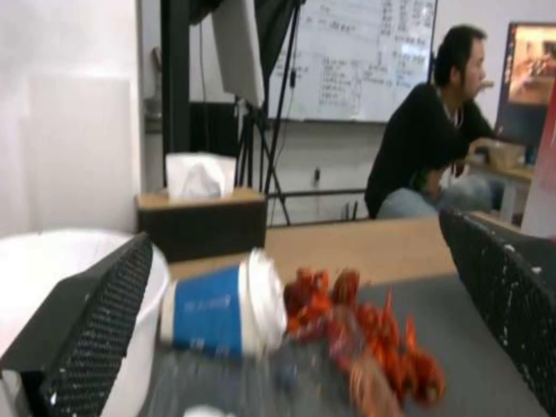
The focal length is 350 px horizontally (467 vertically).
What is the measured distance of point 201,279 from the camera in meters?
0.400

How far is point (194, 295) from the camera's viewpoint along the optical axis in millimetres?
388

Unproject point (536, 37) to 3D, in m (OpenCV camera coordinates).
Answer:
(1.023, -0.510, 1.392)

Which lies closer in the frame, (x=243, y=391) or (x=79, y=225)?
(x=243, y=391)

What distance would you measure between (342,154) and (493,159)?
1577 millimetres

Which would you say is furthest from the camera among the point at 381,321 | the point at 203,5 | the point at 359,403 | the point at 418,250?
the point at 203,5

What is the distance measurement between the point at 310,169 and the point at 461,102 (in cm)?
142.0

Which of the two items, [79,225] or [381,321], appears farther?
[79,225]

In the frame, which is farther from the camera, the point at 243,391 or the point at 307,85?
the point at 307,85

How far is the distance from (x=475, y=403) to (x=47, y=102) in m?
0.665

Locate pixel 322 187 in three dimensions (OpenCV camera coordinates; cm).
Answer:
(39.8, -14.2, 312.8)

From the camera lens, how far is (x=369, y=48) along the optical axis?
2777 millimetres

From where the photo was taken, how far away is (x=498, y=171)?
1569 millimetres

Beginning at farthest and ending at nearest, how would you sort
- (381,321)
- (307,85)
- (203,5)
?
(307,85), (203,5), (381,321)

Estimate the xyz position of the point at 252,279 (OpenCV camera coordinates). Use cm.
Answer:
(-2.8, 5.8, 37.6)

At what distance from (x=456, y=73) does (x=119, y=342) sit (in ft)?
6.409

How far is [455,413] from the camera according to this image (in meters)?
0.349

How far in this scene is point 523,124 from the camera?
1461 mm

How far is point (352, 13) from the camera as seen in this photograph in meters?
2.666

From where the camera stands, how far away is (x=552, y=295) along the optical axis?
7.7 centimetres

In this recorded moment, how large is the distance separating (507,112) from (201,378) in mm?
1586

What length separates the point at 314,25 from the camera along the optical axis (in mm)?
2574

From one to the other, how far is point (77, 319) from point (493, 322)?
10.7cm
